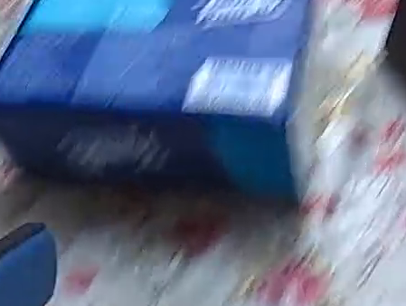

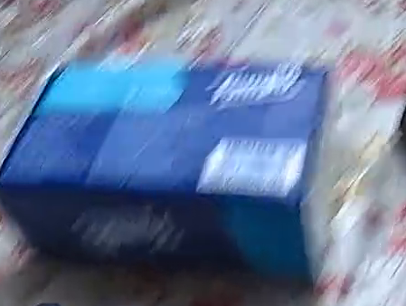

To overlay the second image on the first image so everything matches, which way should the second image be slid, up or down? up
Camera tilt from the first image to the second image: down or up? up
